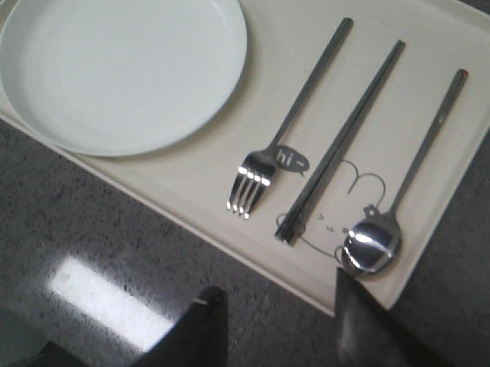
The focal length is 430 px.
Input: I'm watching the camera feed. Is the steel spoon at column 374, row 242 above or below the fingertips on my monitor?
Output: The steel spoon at column 374, row 242 appears above the fingertips in the photo.
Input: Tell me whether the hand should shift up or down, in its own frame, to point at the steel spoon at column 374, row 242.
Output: For pointing at the steel spoon at column 374, row 242, the required vertical shift in gripper coordinates is down.
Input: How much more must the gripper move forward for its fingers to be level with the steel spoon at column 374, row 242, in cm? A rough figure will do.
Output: That'd be 17 centimeters.
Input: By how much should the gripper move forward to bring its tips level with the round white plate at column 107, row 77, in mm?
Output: Looks like 247 millimeters.
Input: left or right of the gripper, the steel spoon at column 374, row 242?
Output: Pretty sure it's right.
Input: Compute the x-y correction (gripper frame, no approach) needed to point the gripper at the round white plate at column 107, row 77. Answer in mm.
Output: The gripper should go 135 millimeters left and 41 millimeters up.
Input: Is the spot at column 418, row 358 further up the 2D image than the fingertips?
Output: No.
